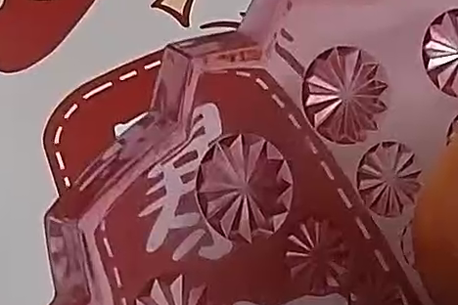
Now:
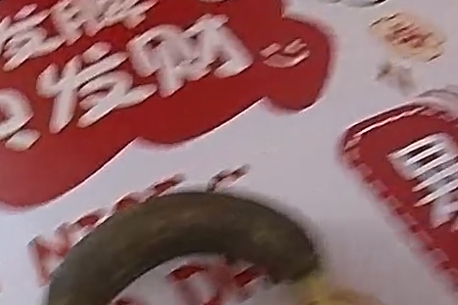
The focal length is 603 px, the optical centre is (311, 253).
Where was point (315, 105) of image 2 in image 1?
[48, 57]
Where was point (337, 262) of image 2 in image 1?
out of view
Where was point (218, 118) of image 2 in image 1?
out of view
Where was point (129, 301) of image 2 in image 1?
out of view
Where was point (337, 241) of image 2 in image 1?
out of view
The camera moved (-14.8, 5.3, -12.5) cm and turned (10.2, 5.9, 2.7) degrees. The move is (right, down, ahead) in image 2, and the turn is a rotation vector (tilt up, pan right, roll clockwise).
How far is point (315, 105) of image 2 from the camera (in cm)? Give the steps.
Match in image 1: (48, 57)
Lens distortion: too large to triangulate
Estimated depth ≈ 36.4 cm
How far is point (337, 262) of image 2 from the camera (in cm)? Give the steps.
Match in image 1: out of view, so can't triangulate
Estimated depth ≈ 29.9 cm
